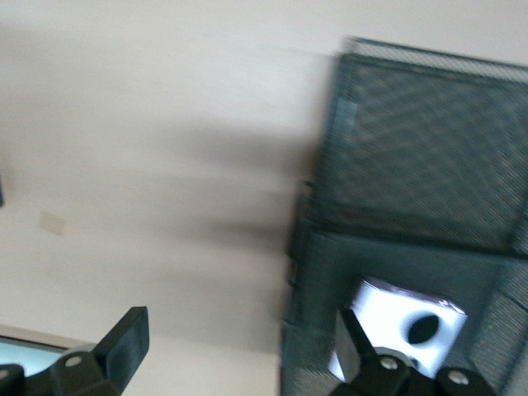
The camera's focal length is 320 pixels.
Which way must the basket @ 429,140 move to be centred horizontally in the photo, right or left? left
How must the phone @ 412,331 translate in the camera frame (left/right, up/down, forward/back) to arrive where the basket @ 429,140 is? right 6.4 centimetres / up 16.0 centimetres / forward 10.1 centimetres
